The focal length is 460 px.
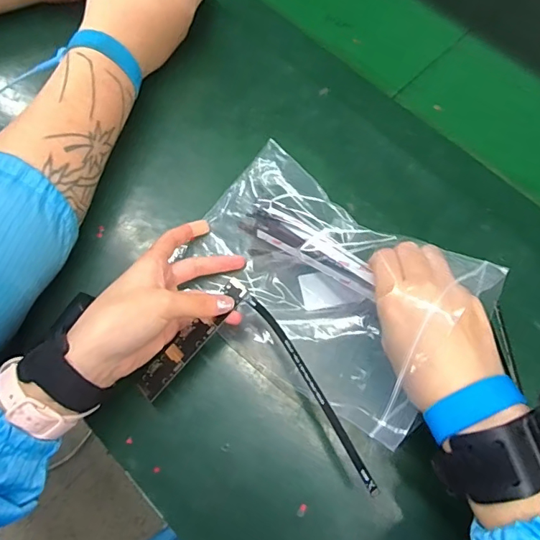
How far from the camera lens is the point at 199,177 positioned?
0.424m

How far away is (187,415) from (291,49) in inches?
14.38

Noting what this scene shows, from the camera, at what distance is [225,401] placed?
0.359m

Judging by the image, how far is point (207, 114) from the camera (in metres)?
0.448

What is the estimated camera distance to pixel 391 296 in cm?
29.3

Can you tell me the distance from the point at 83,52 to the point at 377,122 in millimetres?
266

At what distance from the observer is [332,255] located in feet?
1.117

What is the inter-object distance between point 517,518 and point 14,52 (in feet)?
2.022

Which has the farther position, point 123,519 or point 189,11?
point 123,519

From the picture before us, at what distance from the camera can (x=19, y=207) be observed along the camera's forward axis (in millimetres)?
338

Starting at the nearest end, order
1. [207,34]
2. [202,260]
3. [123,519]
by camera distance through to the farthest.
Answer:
[202,260] < [207,34] < [123,519]

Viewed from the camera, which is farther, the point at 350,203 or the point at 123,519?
the point at 123,519

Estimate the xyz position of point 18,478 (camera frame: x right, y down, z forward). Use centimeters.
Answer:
(-16.0, 13.2, 29.3)

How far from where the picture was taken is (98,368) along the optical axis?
29.5cm

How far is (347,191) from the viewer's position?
0.420 m

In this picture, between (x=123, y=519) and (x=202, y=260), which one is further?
(x=123, y=519)

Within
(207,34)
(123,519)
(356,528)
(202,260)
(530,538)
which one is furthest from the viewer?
(123,519)

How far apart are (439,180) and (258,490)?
0.980 ft

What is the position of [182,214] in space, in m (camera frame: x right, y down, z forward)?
(-0.078, -0.050, 0.413)

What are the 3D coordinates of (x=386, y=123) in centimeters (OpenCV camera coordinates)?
(11.1, -14.0, 44.0)

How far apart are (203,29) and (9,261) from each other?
30.0 centimetres

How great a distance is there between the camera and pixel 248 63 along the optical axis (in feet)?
1.517

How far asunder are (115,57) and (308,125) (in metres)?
0.183
